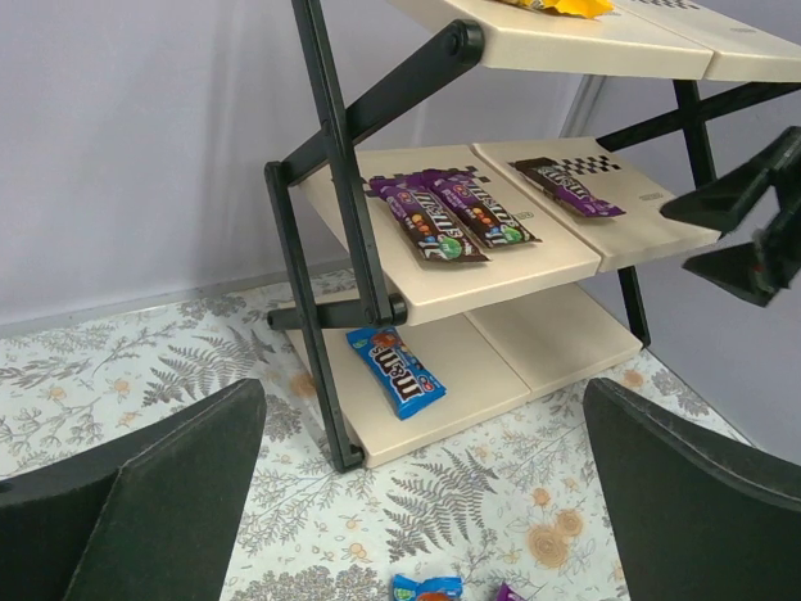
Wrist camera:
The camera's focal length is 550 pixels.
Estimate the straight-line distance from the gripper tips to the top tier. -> 395 mm
